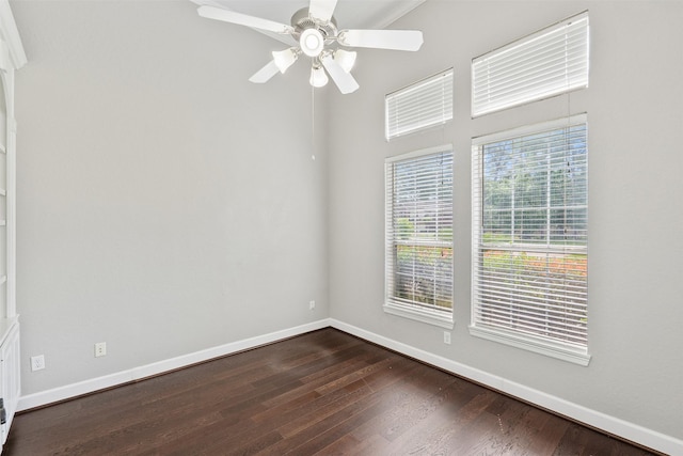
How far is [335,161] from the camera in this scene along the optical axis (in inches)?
165

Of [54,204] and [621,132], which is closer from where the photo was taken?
[621,132]

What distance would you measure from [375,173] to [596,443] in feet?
9.43

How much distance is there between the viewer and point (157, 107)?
9.71ft

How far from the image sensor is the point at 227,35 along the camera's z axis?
3.37 m

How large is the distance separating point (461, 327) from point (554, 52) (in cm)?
229

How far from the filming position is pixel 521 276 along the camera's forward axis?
8.39ft

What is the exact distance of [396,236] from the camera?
3.56m

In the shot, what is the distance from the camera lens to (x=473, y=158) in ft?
9.21

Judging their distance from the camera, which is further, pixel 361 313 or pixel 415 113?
pixel 361 313

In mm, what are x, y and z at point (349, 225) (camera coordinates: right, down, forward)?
(101, -27, 4051)

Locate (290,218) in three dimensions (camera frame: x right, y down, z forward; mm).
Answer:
(-621, -118, 3934)

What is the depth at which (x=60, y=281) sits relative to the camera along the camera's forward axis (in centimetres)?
253

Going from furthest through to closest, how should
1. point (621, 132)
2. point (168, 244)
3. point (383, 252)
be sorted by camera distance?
point (383, 252) > point (168, 244) > point (621, 132)

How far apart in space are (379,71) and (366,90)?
0.82 feet

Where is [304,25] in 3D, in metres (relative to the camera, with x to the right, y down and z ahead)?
(-0.21, -1.16, 1.83)

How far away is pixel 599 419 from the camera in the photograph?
2.14 m

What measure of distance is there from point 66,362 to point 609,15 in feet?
15.3

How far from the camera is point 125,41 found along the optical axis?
2787 millimetres

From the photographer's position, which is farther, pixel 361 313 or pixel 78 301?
pixel 361 313

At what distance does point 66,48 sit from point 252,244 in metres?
2.25

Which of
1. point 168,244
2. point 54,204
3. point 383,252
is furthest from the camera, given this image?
point 383,252

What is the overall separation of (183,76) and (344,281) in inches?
113
